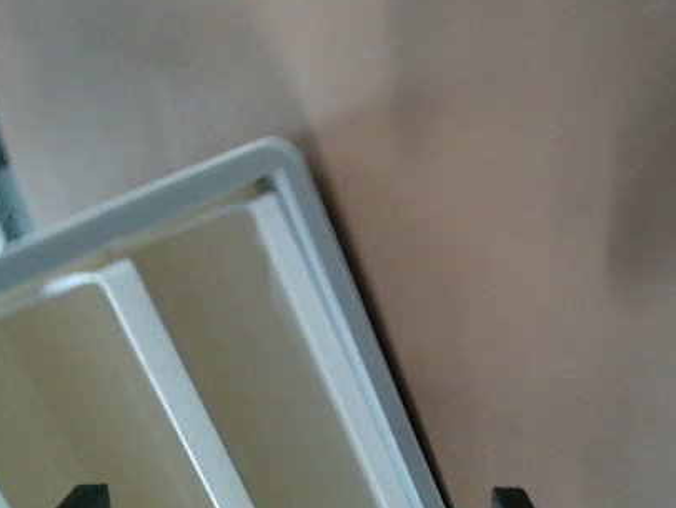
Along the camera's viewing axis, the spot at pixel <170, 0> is 12 inches out.
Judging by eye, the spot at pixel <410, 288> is 10 inches from the camera.
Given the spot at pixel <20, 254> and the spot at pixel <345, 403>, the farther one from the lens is the spot at pixel <345, 403>.
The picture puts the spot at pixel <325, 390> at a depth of 11 inches.
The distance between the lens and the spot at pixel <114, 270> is 8 inches.
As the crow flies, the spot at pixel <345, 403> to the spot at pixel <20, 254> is 6 inches.
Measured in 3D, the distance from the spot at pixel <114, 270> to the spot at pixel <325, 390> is 4 inches.
